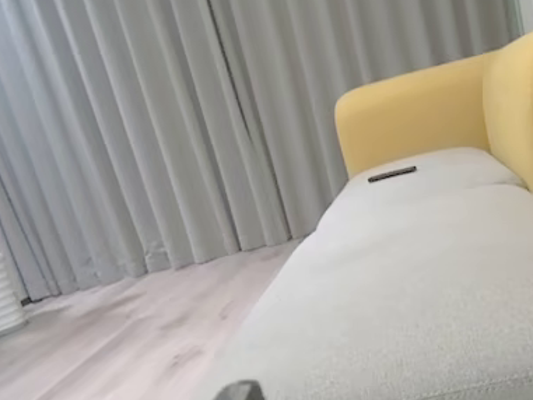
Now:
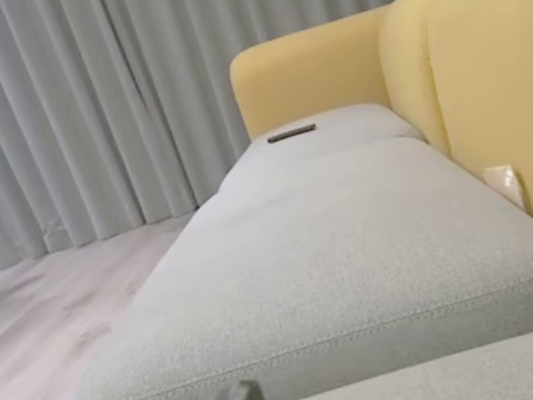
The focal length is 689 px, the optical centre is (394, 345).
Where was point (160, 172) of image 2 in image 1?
[258, 202]
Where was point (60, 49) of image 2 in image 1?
[176, 82]
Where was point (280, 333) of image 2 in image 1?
[385, 385]
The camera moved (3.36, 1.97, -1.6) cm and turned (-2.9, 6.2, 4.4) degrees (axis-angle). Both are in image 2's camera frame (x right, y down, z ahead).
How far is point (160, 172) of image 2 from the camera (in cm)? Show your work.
Match in image 1: (258, 202)
Lens distortion: small
Corrected for the turn = (258, 202) rotated by (2.9, -6.2, -4.4) degrees = (164, 175)
Parallax in x = 164 - 160 = 4 px, too small to triangulate
Estimated depth ≈ 371.9 cm
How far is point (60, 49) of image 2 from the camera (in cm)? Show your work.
Match in image 1: (176, 82)
Lens distortion: small
Corrected for the turn = (176, 82) rotated by (2.9, -6.2, -4.4) degrees = (62, 50)
Parallax in x = 62 - 60 = 2 px, too small to triangulate
Estimated depth ≈ 342.6 cm
